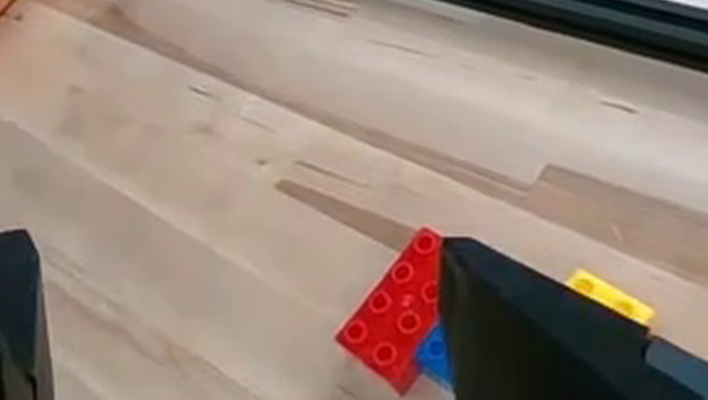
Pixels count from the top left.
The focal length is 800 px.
Need depth of the spot at pixel <339, 317> from the camera. (Unit: cm)
37.2
How far does the camera sit from the spot at pixel <279, 346>? (Unit: cm)
37.3
What's the range from the camera to the spot at pixel <238, 1>? (Unit: cm)
50.2
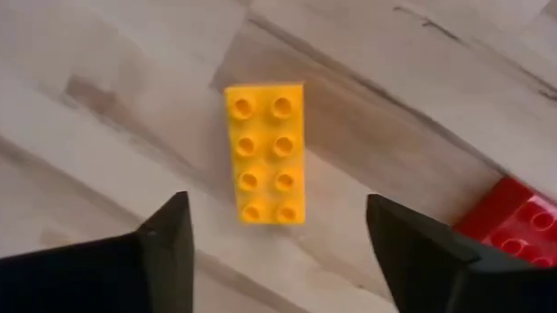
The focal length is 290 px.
Need depth of the spot at pixel <241, 270> from the camera. (Unit: cm)
17.6
How far does the camera sit from the spot at pixel <196, 141>? (Unit: cm)
15.1
What's the range from the camera to the spot at pixel <172, 40>? (Unit: cm)
13.5
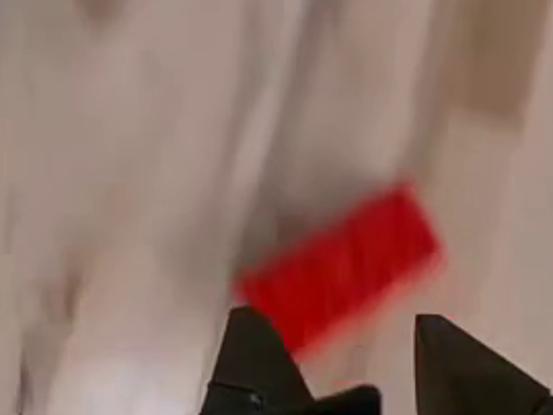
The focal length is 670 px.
Need depth of the spot at pixel <95, 185> from the camera. (Unit: cm)
22.4
How far does the camera sit from the spot at pixel <54, 397>? (Unit: cm)
21.9
What's the range from the camera to the spot at pixel <408, 383>? (Unit: cm)
22.8
